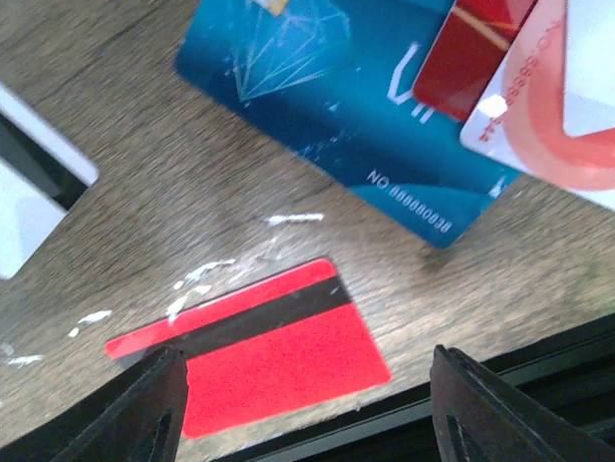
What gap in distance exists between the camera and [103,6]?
8.7 centimetres

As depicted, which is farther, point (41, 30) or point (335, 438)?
point (335, 438)

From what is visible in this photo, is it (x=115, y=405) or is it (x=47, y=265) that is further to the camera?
(x=47, y=265)

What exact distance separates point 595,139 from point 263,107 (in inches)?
3.13

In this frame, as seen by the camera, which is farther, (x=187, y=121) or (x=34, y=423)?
(x=34, y=423)

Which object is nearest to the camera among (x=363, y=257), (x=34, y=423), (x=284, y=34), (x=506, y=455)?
(x=506, y=455)

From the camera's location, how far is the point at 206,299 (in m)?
0.123

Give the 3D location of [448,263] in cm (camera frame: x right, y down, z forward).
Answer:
(4.0, 0.9, 11.2)

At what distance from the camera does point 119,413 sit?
0.217 feet

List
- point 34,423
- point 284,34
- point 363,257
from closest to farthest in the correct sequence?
point 284,34, point 363,257, point 34,423

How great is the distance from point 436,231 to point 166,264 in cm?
7.9

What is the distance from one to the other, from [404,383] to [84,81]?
0.433 ft

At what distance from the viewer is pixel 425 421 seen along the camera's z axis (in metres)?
0.166

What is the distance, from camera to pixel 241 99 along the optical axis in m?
0.094

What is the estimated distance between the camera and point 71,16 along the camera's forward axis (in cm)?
8.8

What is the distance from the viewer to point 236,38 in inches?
3.48

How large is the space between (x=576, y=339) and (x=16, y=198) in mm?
179

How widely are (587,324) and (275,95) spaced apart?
11.9cm

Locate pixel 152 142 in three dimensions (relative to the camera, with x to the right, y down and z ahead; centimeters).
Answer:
(-4.1, -2.3, 10.1)

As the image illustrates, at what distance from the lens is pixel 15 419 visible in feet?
0.505

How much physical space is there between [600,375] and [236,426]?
132 millimetres

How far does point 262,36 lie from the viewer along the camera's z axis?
8.8 cm

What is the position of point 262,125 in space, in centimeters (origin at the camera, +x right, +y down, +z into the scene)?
(-1.1, -2.6, 9.7)
